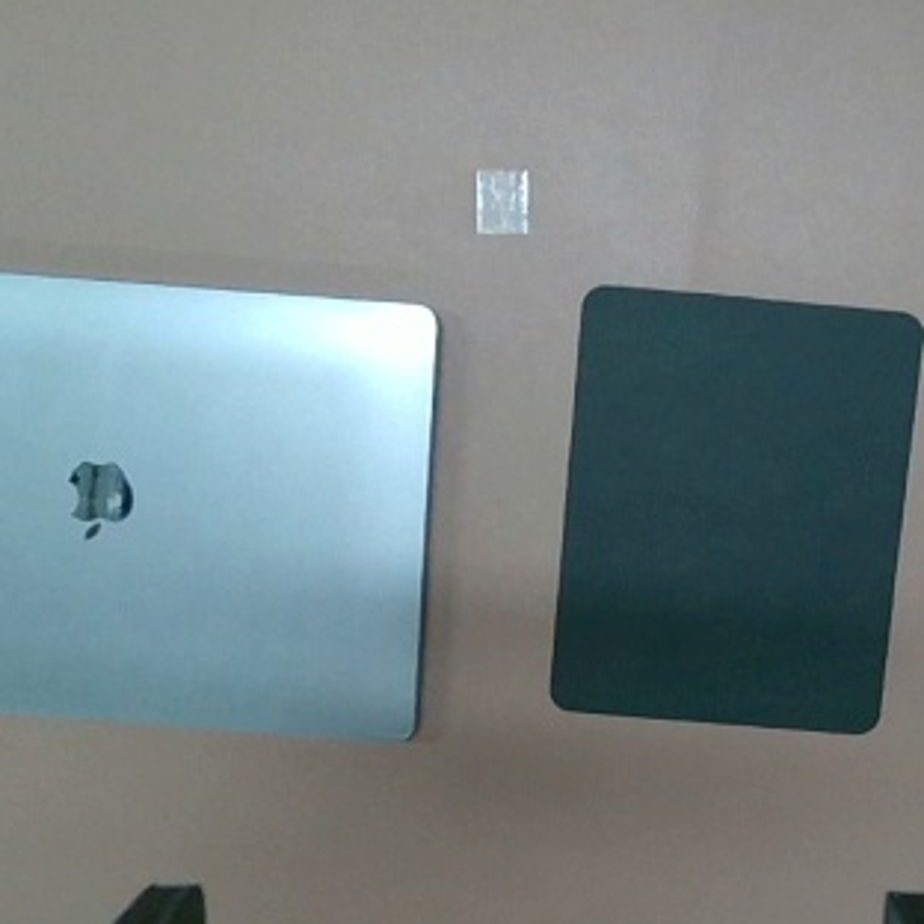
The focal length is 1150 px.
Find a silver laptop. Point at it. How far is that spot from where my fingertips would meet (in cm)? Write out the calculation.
Where the fingertips would meet: pixel (547, 917), depth ≈ 16.4 cm
Silver laptop: pixel (81, 499), depth ≈ 54.2 cm
Ahead = object depth − fingertip depth = 54.2 − 16.4 = 37.8 cm
Right of the fingertips ≈ -24.5 cm
Down from the fingertips ≈ -5.5 cm
Total distance = √(ahead² + right² + down²) = √(37.8² + (-24.5)² + (-5.5)²) = 45.4 cm
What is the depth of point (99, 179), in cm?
53.6
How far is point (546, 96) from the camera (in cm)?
53.4
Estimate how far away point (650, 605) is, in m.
0.559
